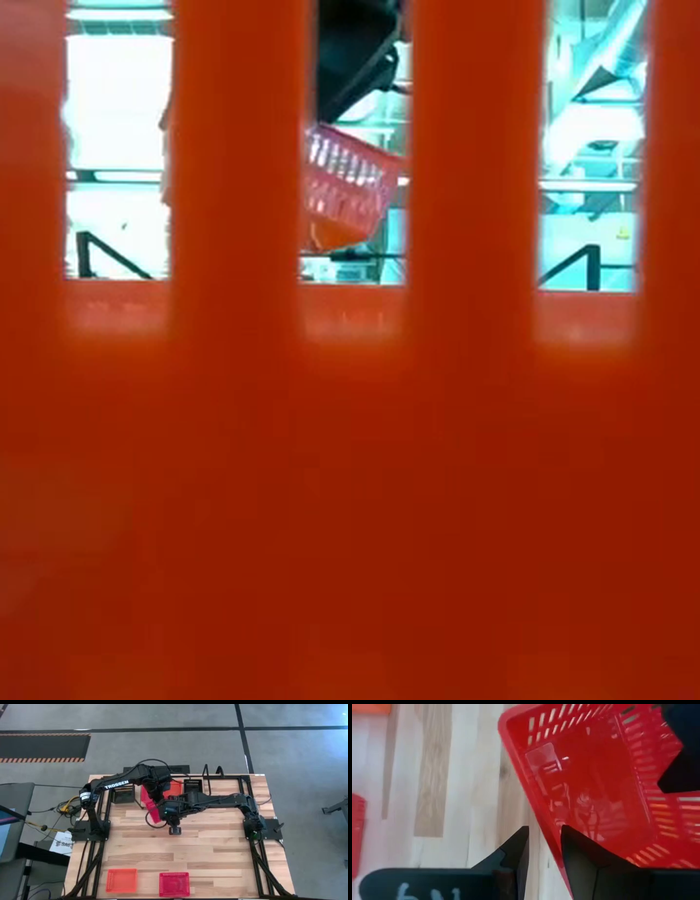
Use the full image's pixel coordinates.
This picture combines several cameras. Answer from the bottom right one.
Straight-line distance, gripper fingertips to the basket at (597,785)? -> 101 mm
